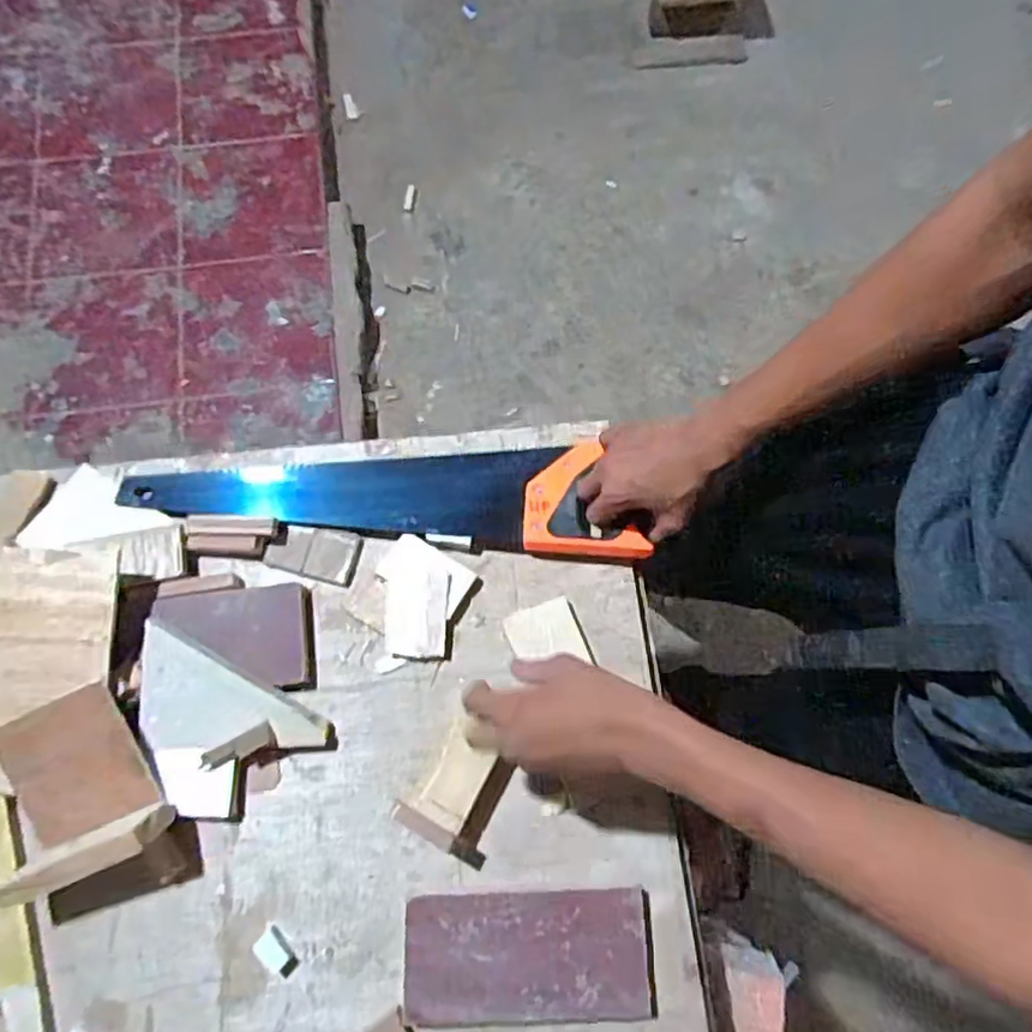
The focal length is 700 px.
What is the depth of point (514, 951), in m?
0.546
